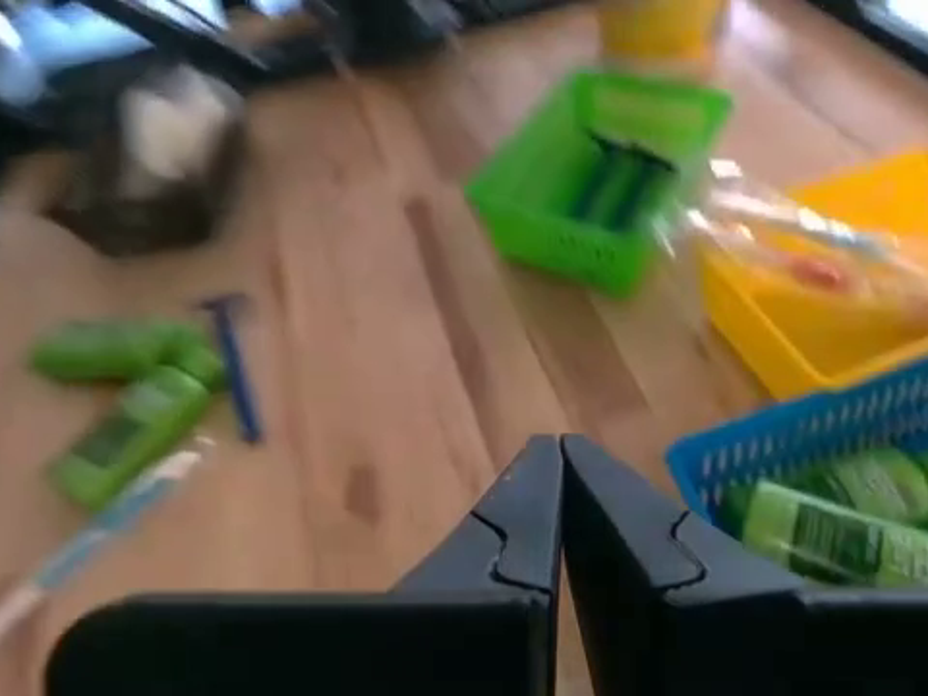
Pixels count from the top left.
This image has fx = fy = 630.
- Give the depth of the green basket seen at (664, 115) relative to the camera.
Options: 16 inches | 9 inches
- 16 inches
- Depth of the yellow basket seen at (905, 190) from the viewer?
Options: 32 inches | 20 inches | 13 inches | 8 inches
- 13 inches
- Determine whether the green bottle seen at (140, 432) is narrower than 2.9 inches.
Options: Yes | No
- Yes
